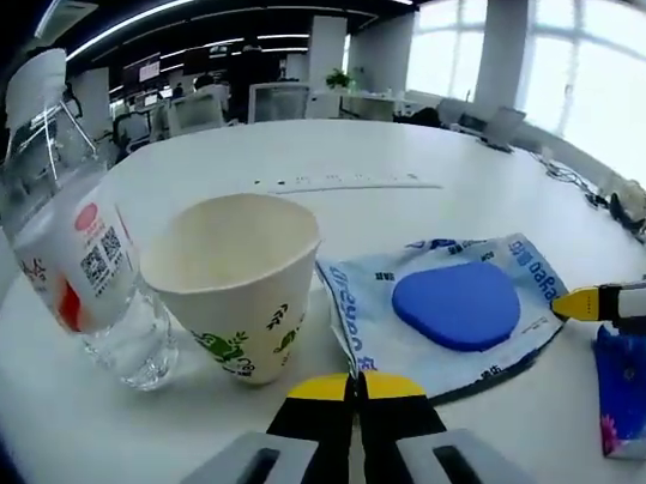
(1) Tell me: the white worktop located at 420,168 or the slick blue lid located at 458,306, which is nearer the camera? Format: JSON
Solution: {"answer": "slick blue lid"}
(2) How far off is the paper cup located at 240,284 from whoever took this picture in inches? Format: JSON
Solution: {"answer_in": 2.8}
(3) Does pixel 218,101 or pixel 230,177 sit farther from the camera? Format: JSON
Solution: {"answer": "pixel 218,101"}
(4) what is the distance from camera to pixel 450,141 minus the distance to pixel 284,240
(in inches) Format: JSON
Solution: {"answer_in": 22.2}
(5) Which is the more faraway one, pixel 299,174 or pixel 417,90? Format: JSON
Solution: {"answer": "pixel 417,90"}
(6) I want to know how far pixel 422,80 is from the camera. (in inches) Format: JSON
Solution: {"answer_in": 125.1}
